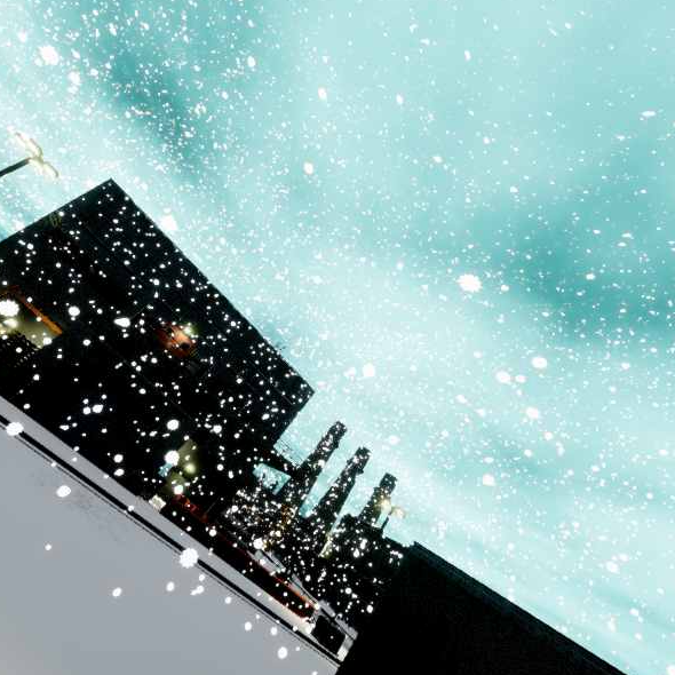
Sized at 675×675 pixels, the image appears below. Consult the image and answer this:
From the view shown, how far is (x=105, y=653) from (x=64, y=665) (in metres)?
1.18

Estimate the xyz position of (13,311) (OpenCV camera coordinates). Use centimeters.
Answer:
(-215, -17, 241)

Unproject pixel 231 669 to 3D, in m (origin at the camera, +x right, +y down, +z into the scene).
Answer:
(-2.84, 8.86, 9.67)

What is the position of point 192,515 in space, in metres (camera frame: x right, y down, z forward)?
(-8.70, 10.66, 21.77)

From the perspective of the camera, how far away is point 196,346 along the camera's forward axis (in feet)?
101

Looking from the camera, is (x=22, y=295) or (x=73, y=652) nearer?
(x=73, y=652)

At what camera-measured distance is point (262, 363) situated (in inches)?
1337

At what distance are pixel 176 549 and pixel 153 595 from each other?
751 centimetres

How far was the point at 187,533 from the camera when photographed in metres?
21.5

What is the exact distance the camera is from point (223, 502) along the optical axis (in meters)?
30.3

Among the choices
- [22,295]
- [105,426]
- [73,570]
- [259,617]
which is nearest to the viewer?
[73,570]

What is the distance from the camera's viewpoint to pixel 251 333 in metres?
33.5

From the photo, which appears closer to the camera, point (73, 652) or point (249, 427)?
point (73, 652)

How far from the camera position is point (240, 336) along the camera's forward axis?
33143 mm

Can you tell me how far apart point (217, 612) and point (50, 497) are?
23.3ft

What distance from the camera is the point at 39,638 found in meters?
5.51

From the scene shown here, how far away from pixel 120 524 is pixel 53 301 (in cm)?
1937

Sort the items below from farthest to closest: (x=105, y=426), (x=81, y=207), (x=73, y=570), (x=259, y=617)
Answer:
(x=81, y=207) → (x=105, y=426) → (x=259, y=617) → (x=73, y=570)

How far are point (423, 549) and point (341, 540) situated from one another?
81.8 m

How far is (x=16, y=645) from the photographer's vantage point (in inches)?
199

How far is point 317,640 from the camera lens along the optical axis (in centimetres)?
2137

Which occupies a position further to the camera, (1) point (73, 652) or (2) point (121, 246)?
(2) point (121, 246)

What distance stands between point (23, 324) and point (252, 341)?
53.1ft
